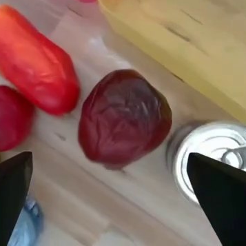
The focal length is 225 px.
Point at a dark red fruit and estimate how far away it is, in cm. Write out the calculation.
Pixel: (124, 116)
Endpoints: (86, 156), (154, 88)
Size in pixels = √((154 − 86)² + (156 − 88)²) = 96 px
Actual size ≈ 7.9 cm
Distance = focal length × actual size / size in pixels = 225 × 7.9 / 96 = 18.5 cm
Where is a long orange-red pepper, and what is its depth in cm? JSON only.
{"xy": [32, 59], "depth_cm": 19.3}
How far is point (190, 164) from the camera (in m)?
0.105
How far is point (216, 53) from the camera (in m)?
0.226
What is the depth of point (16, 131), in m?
0.214
